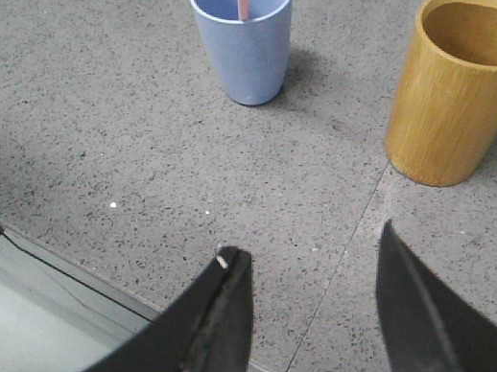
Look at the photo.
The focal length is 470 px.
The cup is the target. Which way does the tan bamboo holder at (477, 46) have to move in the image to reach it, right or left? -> left
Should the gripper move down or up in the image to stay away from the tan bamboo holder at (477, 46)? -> down
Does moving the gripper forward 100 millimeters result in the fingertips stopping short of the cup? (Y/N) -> Y
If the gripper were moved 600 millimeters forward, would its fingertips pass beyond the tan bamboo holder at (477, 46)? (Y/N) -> Y
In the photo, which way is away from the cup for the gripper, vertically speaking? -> down
